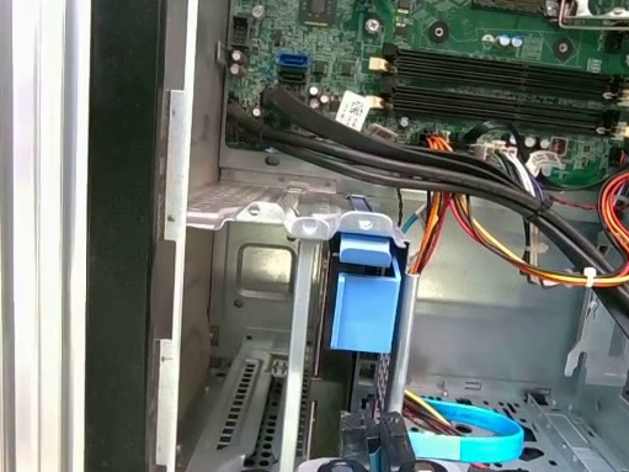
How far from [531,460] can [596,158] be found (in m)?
0.183

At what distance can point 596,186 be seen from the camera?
29.2 centimetres

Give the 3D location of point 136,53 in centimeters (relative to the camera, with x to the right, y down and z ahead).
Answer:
(-4.8, -5.0, 13.4)

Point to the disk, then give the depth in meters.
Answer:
(367, 297), 0.164 meters

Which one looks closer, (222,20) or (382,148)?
(382,148)

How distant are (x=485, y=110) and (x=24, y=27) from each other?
0.282 meters

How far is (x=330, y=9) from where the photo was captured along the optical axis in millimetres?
276

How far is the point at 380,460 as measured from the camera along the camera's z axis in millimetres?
132

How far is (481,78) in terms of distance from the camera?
27.6 centimetres

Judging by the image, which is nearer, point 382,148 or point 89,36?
point 89,36

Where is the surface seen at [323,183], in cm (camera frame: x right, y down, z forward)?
(0.6, -3.3, 30.4)

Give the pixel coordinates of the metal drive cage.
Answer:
[256, 213]

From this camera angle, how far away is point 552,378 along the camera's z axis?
0.334 metres

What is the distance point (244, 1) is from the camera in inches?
10.91

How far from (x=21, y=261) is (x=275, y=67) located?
0.210 m

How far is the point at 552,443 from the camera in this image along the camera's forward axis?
281mm

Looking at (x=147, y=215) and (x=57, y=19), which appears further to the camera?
(x=57, y=19)

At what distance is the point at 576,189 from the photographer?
279mm

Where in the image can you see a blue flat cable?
(472, 445)

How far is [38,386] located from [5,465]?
69 millimetres
